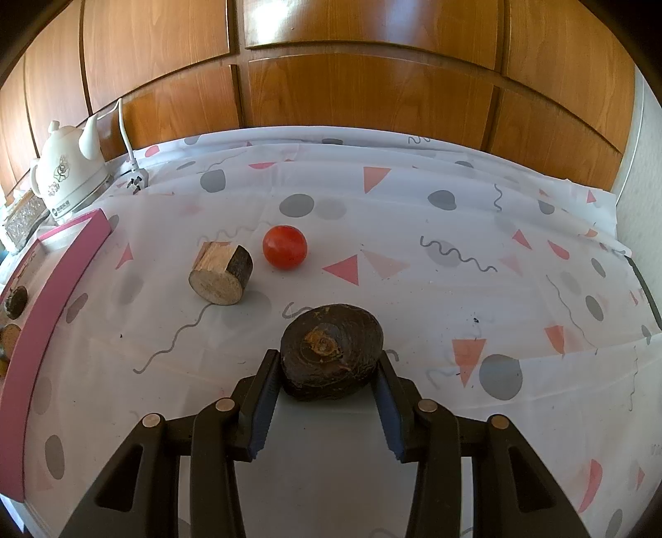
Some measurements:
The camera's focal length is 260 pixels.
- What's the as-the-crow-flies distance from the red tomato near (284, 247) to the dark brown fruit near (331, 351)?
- 7.9 centimeters
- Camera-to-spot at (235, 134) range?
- 32.2 centimeters
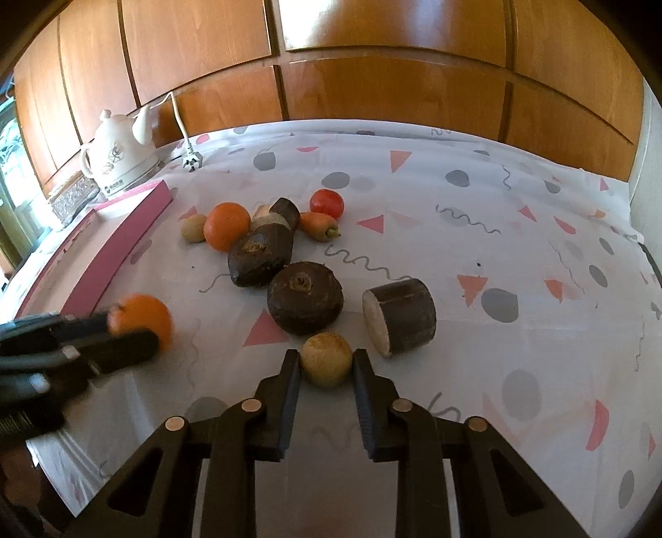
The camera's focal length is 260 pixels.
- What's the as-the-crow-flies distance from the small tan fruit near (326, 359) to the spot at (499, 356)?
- 10.1 centimeters
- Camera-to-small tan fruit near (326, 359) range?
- 10.8 centimeters
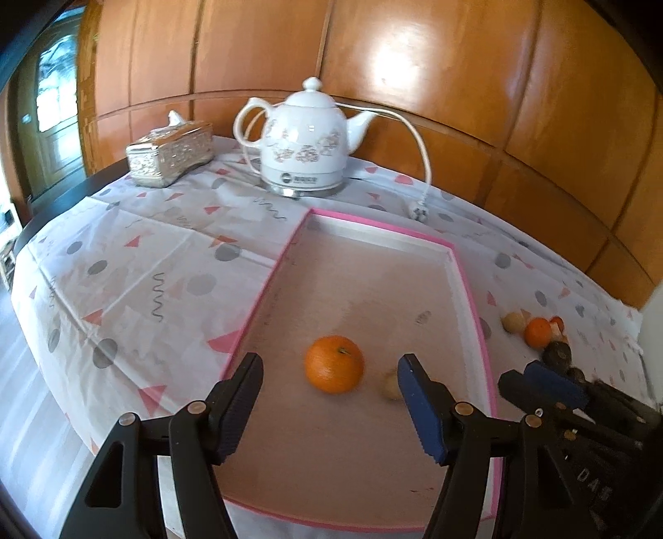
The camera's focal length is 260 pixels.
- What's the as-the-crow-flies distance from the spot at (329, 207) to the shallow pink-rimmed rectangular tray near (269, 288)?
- 19.4 centimeters
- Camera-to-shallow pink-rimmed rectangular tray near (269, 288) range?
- 20.7 centimeters
